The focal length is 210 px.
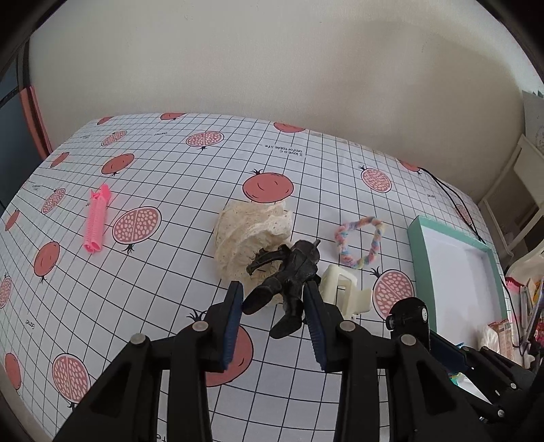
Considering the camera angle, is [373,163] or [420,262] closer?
[420,262]

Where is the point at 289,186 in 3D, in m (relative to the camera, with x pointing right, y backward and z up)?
(0.026, -0.288, 0.066)

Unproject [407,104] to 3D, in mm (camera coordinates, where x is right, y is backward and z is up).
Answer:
(312, -333, 297)

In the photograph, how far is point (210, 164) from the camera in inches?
11.93

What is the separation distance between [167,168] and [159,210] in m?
0.093

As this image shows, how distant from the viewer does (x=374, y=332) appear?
17.7cm

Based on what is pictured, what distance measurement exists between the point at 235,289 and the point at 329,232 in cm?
16.9

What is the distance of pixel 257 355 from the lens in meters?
0.158

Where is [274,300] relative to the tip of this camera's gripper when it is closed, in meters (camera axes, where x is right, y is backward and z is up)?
(0.003, -0.054, -0.026)

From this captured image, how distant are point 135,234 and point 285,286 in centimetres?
20.3

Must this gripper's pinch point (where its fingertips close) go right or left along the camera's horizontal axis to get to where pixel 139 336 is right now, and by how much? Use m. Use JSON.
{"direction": "left", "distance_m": 0.053}

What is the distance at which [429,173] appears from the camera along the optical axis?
0.377 metres

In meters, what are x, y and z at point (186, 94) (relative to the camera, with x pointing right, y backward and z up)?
(-0.224, -0.430, 0.369)

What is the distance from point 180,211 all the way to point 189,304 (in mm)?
120

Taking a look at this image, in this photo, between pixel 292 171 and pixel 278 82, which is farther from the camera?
pixel 278 82

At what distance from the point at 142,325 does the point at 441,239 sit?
1.362 ft

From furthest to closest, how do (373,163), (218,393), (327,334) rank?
(373,163) → (218,393) → (327,334)

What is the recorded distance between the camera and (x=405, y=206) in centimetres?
29.8

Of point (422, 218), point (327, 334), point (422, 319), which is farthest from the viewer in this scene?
point (422, 218)

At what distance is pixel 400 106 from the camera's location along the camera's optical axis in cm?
34.4

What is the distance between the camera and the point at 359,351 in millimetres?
61

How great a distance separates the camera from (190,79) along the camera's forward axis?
39.6cm

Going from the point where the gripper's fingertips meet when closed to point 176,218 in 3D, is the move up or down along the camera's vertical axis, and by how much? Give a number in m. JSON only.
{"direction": "up", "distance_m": 0.054}

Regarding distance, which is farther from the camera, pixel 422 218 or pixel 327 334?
pixel 422 218

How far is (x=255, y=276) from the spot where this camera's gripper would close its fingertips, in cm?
4.9

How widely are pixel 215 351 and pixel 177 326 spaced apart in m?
0.123

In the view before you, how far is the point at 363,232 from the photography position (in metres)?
0.254
